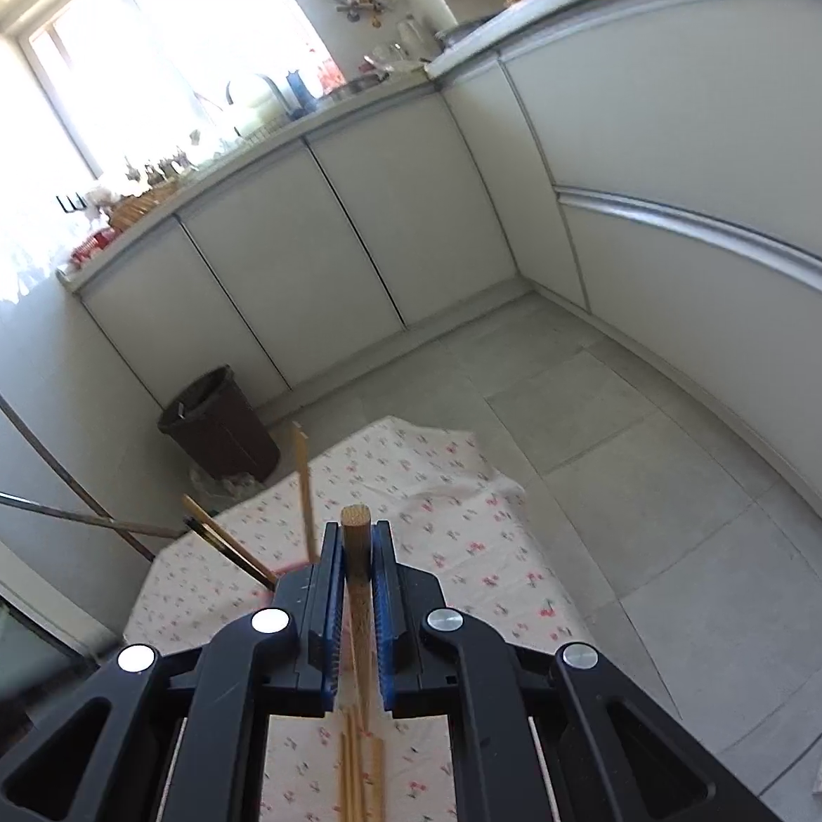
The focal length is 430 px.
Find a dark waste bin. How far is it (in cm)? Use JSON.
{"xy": [211, 419], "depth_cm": 104.5}
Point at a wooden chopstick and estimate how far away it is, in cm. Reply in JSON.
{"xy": [226, 539], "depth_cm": 37.5}
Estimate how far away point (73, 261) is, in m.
1.074
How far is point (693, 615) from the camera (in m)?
0.427
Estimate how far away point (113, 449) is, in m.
0.998
